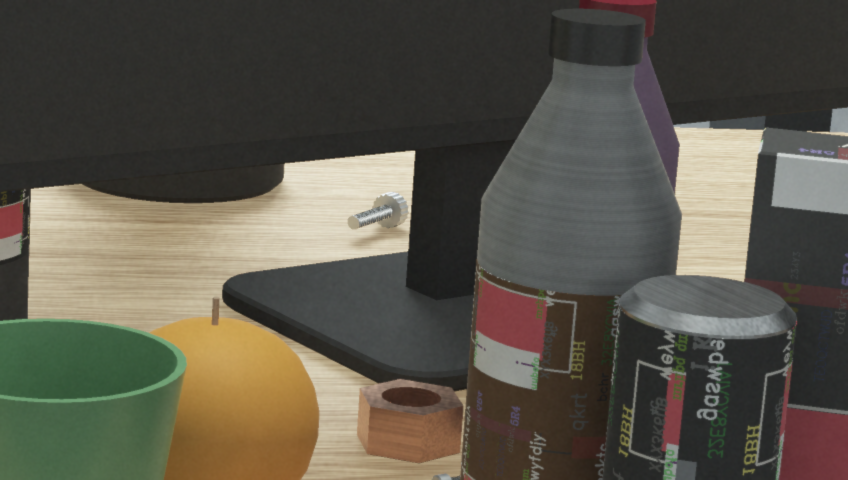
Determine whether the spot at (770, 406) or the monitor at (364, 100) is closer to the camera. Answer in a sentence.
Of the spot at (770, 406) and the monitor at (364, 100), nearest the camera position is the spot at (770, 406).
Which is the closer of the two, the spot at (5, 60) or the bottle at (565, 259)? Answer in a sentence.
In the depth comparison of the spot at (5, 60) and the bottle at (565, 259), the closer one is the bottle at (565, 259).
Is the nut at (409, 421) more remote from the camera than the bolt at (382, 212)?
no
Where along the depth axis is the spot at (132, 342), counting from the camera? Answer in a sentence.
From the viewpoint of this photo, the spot at (132, 342) is 76.8 cm away.
